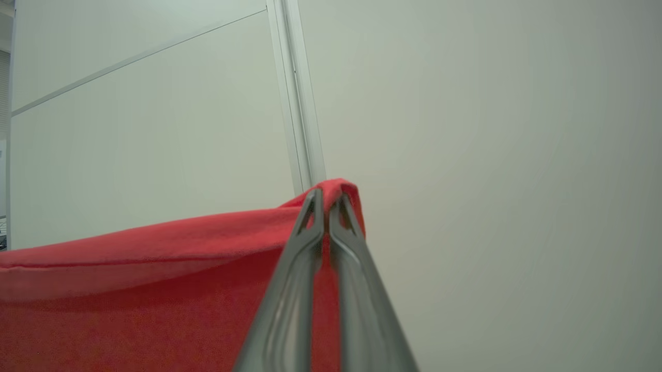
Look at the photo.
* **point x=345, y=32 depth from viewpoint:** 54.7 cm
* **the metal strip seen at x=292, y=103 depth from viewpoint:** 56.2 cm
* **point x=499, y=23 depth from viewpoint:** 46.3 cm
